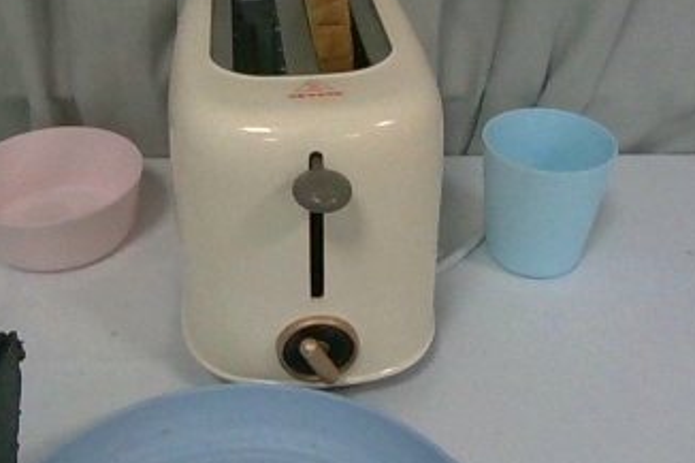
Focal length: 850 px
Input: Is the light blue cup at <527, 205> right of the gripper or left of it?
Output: right
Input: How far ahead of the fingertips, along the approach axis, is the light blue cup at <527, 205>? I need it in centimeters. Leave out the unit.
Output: 32.4
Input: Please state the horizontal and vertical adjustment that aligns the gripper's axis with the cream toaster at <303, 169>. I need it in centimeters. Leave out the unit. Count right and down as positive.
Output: 0.7, 11.8
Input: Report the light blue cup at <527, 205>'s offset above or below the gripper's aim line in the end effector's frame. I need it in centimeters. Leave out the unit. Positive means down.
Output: 20.0
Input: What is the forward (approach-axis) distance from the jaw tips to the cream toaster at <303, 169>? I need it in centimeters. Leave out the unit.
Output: 23.0
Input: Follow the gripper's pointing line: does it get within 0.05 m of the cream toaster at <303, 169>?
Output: No
